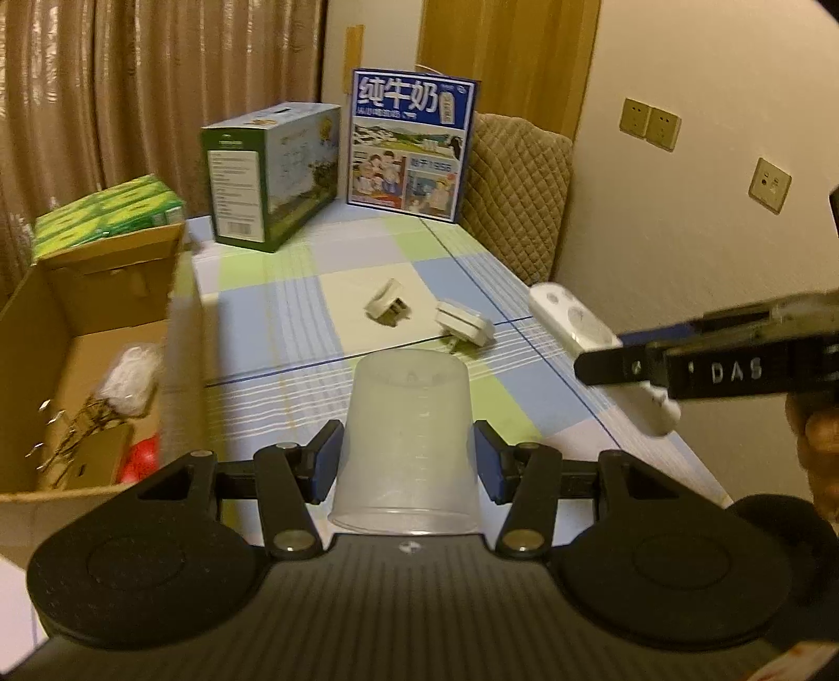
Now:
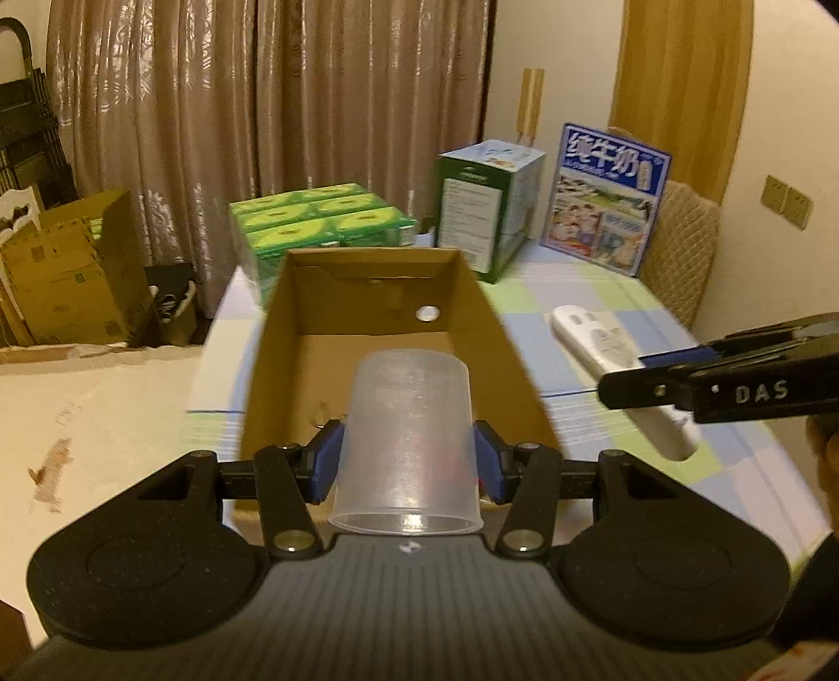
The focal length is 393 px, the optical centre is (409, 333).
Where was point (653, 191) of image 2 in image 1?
[460, 125]
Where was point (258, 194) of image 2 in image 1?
hidden
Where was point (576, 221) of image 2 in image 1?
[379, 172]
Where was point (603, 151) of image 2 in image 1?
[397, 90]
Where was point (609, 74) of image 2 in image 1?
[415, 12]
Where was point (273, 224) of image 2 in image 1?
[58, 231]
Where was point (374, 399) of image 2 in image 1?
moved
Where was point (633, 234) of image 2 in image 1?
[444, 175]
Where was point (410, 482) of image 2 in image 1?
moved
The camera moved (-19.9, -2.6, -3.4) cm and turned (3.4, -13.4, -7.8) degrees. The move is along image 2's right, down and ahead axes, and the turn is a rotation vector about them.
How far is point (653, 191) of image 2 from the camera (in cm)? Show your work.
Same point in image 1: (460, 125)
Lens distortion: too large to triangulate
Depth: about 61.3 cm
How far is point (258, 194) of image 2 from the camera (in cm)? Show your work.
Same point in image 1: hidden, so can't triangulate
Depth: about 140.1 cm
